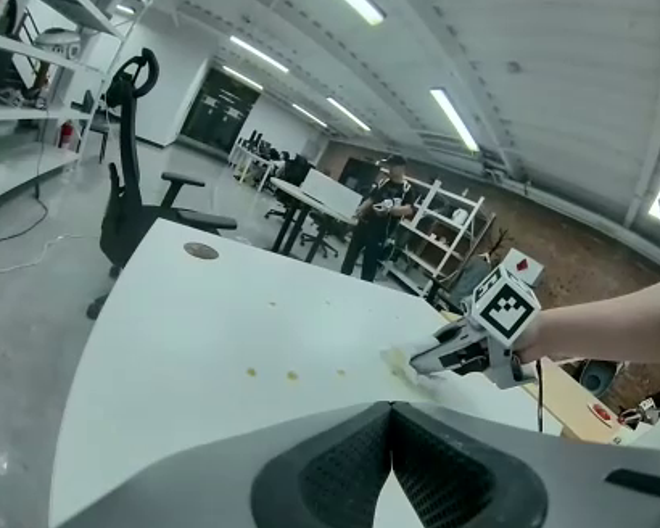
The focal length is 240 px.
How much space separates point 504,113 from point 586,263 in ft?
8.066

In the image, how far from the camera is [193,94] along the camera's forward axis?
17.730 ft

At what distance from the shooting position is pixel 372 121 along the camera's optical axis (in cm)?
515.7

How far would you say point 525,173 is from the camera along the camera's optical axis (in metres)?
3.160

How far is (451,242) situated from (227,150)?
19.077 ft

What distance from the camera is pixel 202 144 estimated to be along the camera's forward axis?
19.483 ft

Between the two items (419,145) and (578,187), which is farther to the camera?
(419,145)

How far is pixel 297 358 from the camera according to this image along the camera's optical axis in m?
0.279

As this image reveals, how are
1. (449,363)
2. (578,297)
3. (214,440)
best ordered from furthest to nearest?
(578,297), (449,363), (214,440)

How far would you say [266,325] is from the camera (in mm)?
309

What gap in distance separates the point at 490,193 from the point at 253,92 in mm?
6035

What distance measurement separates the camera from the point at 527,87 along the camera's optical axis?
1.694 meters

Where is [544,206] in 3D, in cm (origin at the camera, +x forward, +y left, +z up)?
(298.7, -342.8, 104.0)

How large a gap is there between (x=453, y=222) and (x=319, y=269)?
147.31 inches

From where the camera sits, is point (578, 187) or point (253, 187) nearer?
point (578, 187)

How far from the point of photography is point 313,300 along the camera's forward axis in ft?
1.419

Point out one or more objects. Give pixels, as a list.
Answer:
- tissue (396, 361)

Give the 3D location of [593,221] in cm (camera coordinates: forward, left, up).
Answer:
(213.7, -353.0, 70.3)
